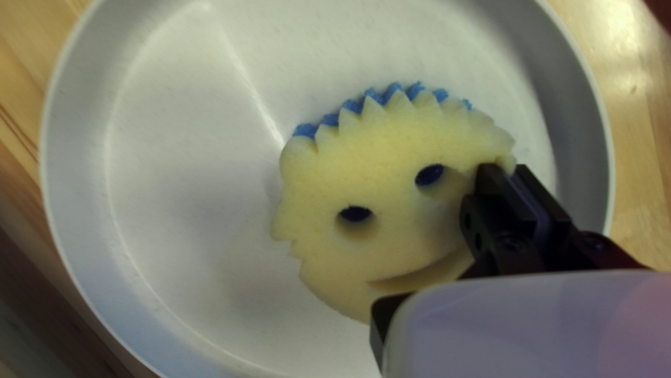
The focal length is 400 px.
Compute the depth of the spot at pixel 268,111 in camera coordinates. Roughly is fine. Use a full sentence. The spot at pixel 268,111 sits 0.18 meters from the camera.
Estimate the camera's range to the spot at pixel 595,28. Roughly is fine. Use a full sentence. By my estimate, the spot at pixel 595,28 is 0.17 meters from the camera.
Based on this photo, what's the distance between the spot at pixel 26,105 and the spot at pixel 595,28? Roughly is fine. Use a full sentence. The vector from the spot at pixel 26,105 to the spot at pixel 595,28 has a length of 0.26 meters.
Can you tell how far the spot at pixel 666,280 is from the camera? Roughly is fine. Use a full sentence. From where the picture was taken, the spot at pixel 666,280 is about 0.08 meters away.
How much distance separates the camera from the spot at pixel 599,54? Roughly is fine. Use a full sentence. The spot at pixel 599,54 appears at a camera distance of 0.17 meters.
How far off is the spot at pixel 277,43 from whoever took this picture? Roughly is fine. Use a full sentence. By my estimate, the spot at pixel 277,43 is 0.17 meters from the camera.
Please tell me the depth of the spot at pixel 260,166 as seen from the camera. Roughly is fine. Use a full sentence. The spot at pixel 260,166 lies at roughly 0.19 meters from the camera.
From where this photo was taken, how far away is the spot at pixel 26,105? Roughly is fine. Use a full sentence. The spot at pixel 26,105 appears at a camera distance of 0.19 meters.
